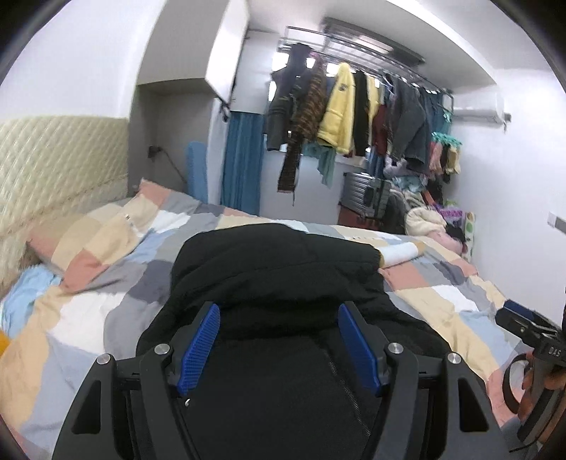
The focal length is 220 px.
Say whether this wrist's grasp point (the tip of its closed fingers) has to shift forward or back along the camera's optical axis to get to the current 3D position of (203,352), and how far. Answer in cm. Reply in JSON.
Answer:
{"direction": "back", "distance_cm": 4.4}

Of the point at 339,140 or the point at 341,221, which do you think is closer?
the point at 339,140

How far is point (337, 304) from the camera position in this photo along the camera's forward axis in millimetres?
366

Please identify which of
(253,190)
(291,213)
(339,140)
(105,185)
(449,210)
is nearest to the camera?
(105,185)

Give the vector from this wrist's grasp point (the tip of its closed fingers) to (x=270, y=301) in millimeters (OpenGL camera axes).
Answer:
(-15, -49, -201)

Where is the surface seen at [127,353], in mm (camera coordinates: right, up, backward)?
(-252, -175, -263)

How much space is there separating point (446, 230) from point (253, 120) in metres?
2.229

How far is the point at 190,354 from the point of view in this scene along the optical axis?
73 mm

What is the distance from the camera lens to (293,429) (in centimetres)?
19.3

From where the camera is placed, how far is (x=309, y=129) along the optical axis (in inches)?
47.13

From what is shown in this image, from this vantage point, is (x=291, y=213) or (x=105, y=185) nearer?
(x=105, y=185)

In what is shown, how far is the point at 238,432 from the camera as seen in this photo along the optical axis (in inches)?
7.21

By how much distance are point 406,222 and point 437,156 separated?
2.414 ft

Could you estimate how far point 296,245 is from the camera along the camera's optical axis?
1.268ft

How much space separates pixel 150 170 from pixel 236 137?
1.009 meters

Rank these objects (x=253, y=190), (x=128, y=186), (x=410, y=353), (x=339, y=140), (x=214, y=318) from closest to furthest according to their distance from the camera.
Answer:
1. (x=410, y=353)
2. (x=214, y=318)
3. (x=128, y=186)
4. (x=339, y=140)
5. (x=253, y=190)

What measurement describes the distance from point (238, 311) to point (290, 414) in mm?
179

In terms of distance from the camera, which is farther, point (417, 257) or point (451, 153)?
point (451, 153)

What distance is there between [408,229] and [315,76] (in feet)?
5.201

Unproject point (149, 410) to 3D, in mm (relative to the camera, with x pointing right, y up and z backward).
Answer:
(-39, -48, -42)

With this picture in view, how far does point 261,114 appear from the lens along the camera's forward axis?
1934 mm

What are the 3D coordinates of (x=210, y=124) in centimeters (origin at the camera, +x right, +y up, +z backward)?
(-49.6, 87.1, -131.0)

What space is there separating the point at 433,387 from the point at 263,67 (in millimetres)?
2526

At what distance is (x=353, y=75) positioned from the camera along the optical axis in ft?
3.727

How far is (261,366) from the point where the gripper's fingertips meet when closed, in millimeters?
213

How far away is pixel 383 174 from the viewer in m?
2.256

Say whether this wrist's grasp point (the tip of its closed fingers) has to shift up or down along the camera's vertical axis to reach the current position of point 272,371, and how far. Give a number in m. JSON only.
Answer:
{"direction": "down", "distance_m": 0.145}
